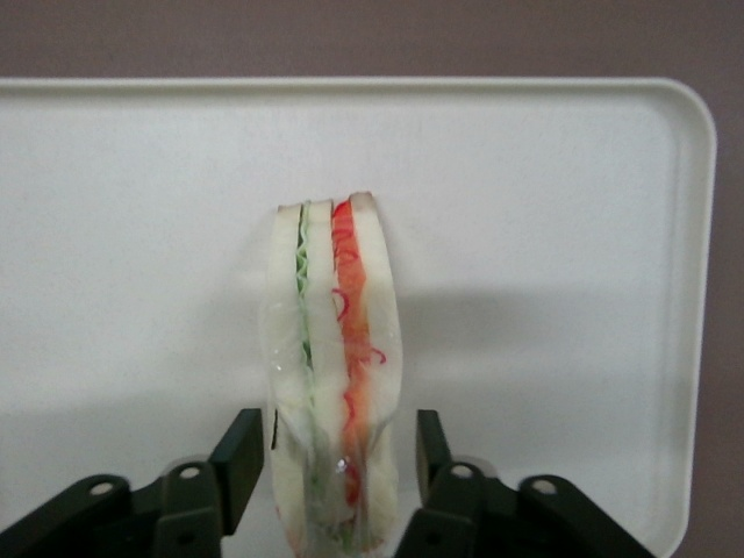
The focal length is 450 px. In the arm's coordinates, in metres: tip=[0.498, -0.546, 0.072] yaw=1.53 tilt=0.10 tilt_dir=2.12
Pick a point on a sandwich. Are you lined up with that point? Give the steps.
Sandwich: pixel (331, 372)
Spot straight below the gripper: (341, 429)
Error right in the picture ≈ -0.003 m
Error up in the picture ≈ 0.023 m
Picture right, in the arm's axes = (cos(yaw), sin(yaw)) = (cos(1.53), sin(1.53)) = (0.041, 0.999)
Picture up, in the arm's axes = (-sin(yaw), cos(yaw)) = (-0.999, 0.041)
Move = error right × picture right + error up × picture up = -0.003 × (0.041, 0.999) + 0.023 × (-0.999, 0.041) = (-0.023, -0.002) m
Goal = tip + move = (0.498, -0.546) + (-0.023, -0.002) = (0.475, -0.548) m
Distance to move = √((-0.023)² + (-0.002)²) = 0.023 m
Lined up (within 0.02 m)? 0.023 ≥ 0.02, so no
